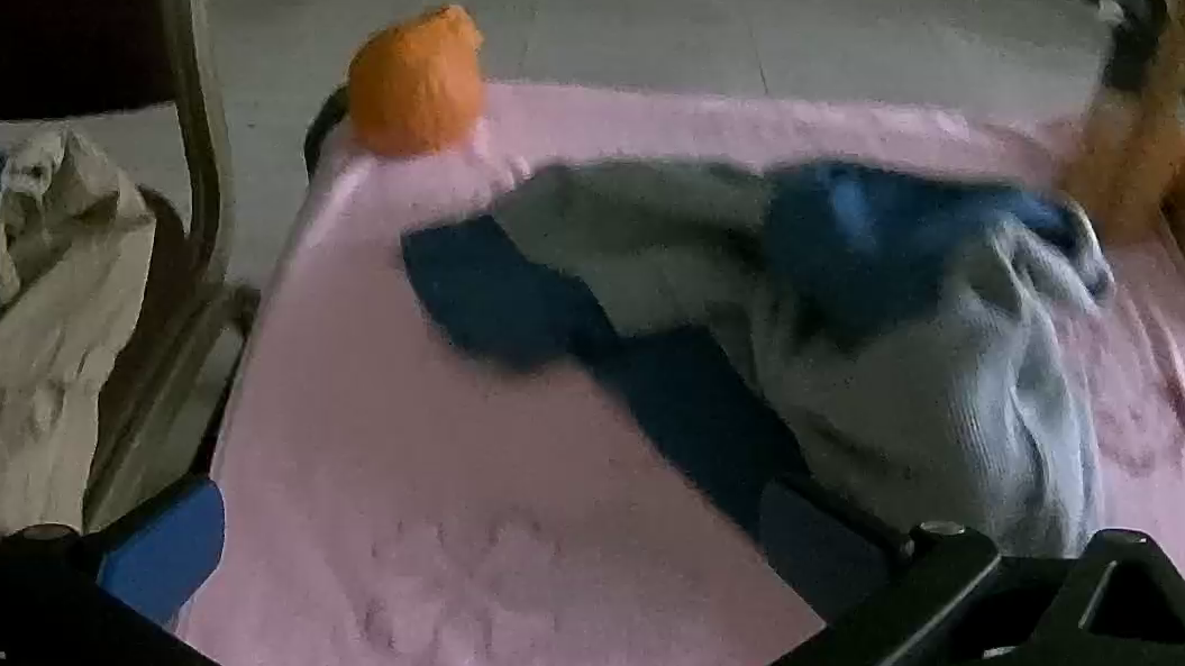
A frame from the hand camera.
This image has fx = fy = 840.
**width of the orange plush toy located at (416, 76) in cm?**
9.4 centimeters

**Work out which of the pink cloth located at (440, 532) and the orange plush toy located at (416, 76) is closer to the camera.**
the pink cloth

